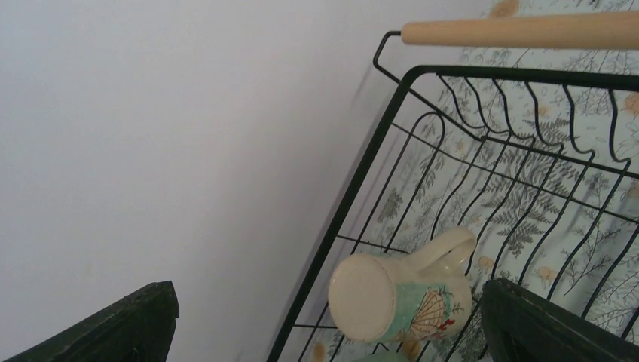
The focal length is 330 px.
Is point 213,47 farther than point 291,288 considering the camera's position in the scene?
No

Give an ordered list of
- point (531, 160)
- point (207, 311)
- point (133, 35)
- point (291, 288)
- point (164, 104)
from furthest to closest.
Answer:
point (291, 288)
point (207, 311)
point (531, 160)
point (164, 104)
point (133, 35)

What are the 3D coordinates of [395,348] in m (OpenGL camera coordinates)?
(0.097, -0.218, -0.422)

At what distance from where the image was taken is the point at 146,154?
0.984 ft

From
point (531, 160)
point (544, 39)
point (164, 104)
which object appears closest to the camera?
point (544, 39)

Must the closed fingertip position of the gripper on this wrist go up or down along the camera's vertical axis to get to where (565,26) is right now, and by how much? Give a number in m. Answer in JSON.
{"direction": "up", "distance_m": 0.120}

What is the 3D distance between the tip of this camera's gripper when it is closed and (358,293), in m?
0.205

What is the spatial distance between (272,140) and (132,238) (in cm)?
17.3

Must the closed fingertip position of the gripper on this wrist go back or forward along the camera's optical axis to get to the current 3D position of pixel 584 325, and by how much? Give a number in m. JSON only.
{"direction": "back", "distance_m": 0.032}

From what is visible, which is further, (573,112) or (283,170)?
(283,170)

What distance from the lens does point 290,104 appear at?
14.12 inches

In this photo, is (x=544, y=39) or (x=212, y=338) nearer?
(x=544, y=39)

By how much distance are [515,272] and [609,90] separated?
209mm

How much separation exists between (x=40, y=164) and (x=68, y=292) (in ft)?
0.425

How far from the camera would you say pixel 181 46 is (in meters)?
0.282

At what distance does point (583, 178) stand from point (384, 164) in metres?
0.227

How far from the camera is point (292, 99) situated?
358 mm

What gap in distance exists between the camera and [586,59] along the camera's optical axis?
345 millimetres

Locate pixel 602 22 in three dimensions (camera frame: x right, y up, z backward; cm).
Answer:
(14.6, 8.2, -16.8)

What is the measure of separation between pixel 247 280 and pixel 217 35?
0.944 ft

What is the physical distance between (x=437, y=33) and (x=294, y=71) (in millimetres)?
153

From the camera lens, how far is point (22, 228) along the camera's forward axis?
27.1 centimetres

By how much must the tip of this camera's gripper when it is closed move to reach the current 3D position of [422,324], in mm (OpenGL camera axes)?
(89, -94, -194)

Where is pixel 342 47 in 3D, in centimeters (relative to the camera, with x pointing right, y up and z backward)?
(2.4, 14.9, -36.6)

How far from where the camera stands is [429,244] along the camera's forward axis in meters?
0.312

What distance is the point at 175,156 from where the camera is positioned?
1.031ft

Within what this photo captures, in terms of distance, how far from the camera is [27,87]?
238mm
